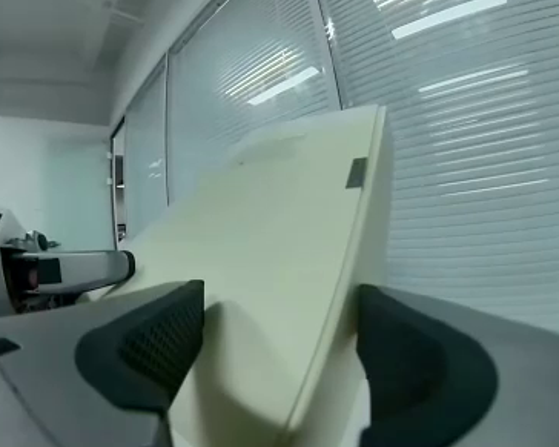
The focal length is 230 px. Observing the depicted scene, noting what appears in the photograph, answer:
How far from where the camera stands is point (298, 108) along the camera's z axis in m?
0.62

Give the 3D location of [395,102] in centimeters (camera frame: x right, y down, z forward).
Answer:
(27.0, -26.6, 44.9)

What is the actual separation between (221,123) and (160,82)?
90.6 cm

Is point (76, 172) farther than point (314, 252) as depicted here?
Yes

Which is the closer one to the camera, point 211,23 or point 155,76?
point 211,23

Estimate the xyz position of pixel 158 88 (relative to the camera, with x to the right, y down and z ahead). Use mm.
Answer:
(-844, -898, 1301)

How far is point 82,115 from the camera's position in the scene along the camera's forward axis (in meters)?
2.27

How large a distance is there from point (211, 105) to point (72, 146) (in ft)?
8.87

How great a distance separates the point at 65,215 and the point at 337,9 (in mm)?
3340

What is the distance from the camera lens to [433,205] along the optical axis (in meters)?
0.44

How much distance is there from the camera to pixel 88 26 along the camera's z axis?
1.55 metres

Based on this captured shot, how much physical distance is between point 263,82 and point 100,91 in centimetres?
323.3

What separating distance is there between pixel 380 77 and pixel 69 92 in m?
3.70

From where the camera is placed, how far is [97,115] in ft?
7.88

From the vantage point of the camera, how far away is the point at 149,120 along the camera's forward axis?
1430mm

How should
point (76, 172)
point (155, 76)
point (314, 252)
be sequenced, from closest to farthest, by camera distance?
point (314, 252) → point (155, 76) → point (76, 172)

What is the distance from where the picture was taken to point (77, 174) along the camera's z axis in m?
2.31

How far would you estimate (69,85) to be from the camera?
6.815ft

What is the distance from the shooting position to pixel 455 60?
1.117 ft

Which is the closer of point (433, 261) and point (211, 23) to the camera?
point (433, 261)

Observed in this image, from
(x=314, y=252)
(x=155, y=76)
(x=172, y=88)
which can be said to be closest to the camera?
(x=314, y=252)

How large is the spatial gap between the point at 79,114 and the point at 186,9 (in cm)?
243.4

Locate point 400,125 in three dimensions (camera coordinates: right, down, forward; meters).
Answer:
(0.275, -0.210, 0.455)
